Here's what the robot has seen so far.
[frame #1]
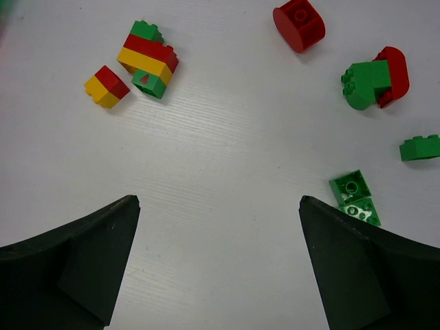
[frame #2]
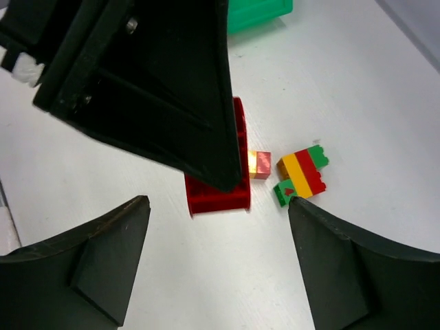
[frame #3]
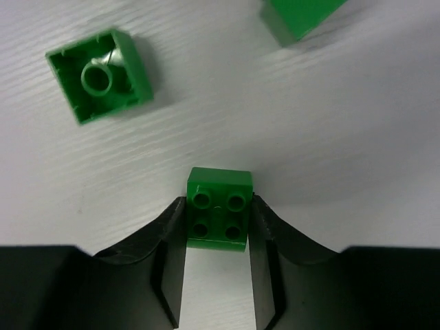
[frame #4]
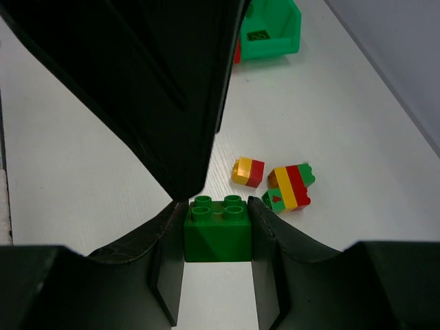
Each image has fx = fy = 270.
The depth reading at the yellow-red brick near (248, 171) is 39.7 cm.
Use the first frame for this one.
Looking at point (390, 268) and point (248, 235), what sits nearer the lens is point (390, 268).
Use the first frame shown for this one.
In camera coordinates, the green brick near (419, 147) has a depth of 28.3 cm.
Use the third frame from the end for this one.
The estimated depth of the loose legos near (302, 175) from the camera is 36.2 cm.
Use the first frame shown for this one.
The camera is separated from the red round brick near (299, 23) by 30.8 cm.
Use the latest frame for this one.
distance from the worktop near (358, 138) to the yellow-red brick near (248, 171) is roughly 23.4 cm
